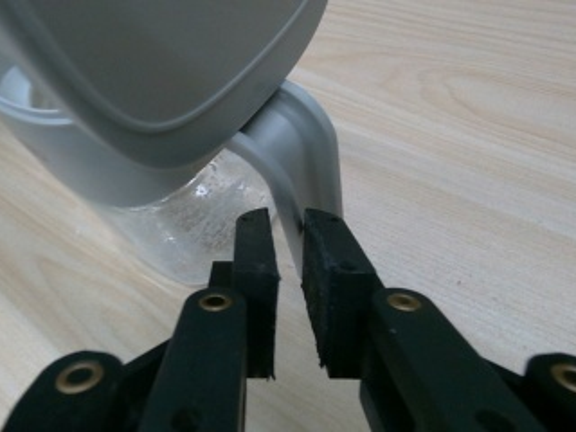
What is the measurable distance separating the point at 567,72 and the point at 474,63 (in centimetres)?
4.4

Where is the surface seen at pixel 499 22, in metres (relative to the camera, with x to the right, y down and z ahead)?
(0.122, -0.113, 0.238)

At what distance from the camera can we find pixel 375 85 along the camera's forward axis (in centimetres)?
22.2

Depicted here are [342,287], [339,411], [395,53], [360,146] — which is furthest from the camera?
[395,53]

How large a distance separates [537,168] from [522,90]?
4.9 centimetres

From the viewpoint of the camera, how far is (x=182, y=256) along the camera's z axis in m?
0.17

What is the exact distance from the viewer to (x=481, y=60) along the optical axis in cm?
22.4

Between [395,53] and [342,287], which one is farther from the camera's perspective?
[395,53]

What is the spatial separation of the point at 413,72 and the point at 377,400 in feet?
0.65

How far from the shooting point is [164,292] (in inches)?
6.70

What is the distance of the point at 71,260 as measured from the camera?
7.19 inches

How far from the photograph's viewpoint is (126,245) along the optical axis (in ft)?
0.60

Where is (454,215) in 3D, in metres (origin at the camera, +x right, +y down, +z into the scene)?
(0.072, 0.000, 0.178)

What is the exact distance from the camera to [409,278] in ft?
0.54

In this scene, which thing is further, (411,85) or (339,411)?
(411,85)

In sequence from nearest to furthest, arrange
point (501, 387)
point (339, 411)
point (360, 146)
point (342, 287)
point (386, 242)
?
1. point (501, 387)
2. point (342, 287)
3. point (339, 411)
4. point (386, 242)
5. point (360, 146)

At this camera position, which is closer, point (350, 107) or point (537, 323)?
point (537, 323)

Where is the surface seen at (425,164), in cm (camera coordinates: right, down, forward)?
(6.5, -2.4, 19.3)

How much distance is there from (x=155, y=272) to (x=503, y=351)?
143 mm

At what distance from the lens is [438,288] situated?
0.16 m

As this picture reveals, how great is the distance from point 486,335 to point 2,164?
266 millimetres

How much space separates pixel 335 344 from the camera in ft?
0.25

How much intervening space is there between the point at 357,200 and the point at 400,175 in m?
0.03
